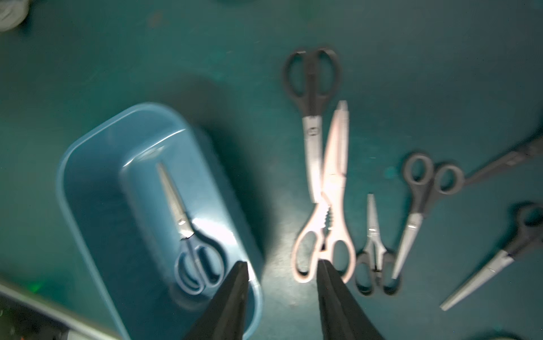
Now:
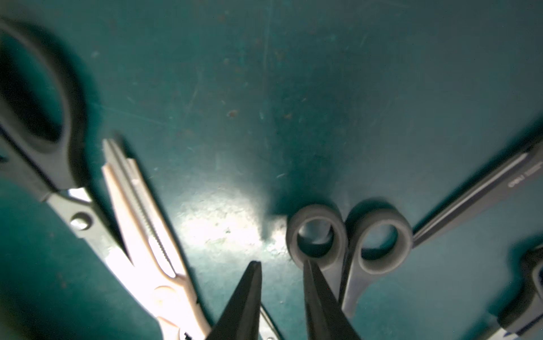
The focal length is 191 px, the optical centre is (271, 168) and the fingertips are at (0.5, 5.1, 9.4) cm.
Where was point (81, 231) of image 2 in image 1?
[310, 135]
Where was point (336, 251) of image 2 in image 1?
[427, 176]
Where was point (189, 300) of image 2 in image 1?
[342, 187]
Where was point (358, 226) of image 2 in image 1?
[439, 166]
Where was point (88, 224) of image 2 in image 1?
[314, 133]
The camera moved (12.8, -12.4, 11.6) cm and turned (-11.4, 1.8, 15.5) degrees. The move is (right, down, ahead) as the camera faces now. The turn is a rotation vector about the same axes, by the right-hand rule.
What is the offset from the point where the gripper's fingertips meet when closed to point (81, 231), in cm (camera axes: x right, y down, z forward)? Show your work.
Match in image 1: (310, 135)
Lens distortion: small
Corrected for the turn = (310, 135) rotated by (11.4, -1.8, -15.5) degrees = (290, 85)
Parallax in x = 290 - 81 = 209 px
Pixels from centre = 290 - 271 = 19 px
Depth = (focal length · move right - pixels from centre · move ahead) / parallax = (191 · 12.8 - 19 · 11.6) / 209 = (2444.8 - 220.4) / 209 = 2224.4 / 209 = 10.6 cm
Right of the camera ≈ -10.6 cm
Down from the camera ≈ 3.3 cm
From the fingertips = (right, down, depth) - fingertips = (-10.6, 3.3, 10.6) - (0.5, 5.1, 9.4) = (-11.1, -1.8, 1.2) cm
Is that point where the fingertips would close? no
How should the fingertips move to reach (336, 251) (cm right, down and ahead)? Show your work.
Match in image 1: (427, 176)
Lens distortion: small
Corrected for the turn = (427, 176) rotated by (11.4, -1.8, -15.5) degrees = (414, 97)
Parallax in y = 97 - 251 = -154 px
Pixels from centre = 97 - 168 = -71 px
Depth = (focal length · move down - pixels from centre · move ahead) / parallax = (191 · (-12.4) - (-71) · 11.6) / (-154) = (-2368.4 - (-823.6)) / (-154) = -1544.8 / (-154) = 10.0 cm
Right of the camera ≈ 3.5 cm
Down from the camera ≈ 4.1 cm
From the fingertips = (right, down, depth) - fingertips = (3.5, 4.1, 10.0) - (0.5, 5.1, 9.4) = (3.0, -1.0, 0.6) cm
Is that point where the fingertips would close? maybe
